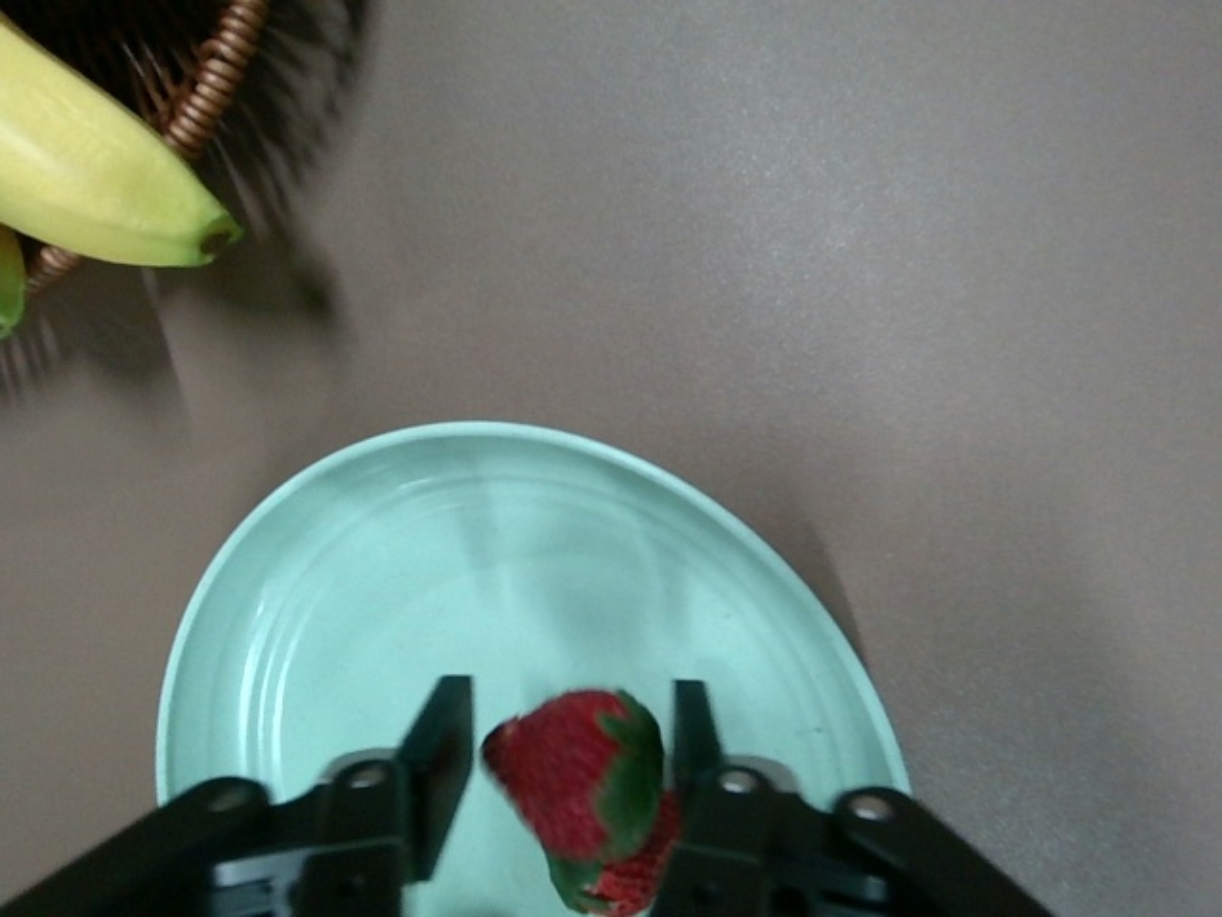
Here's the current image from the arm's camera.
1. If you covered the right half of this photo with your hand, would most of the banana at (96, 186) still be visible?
Yes
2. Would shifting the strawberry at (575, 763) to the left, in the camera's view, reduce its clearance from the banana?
Yes
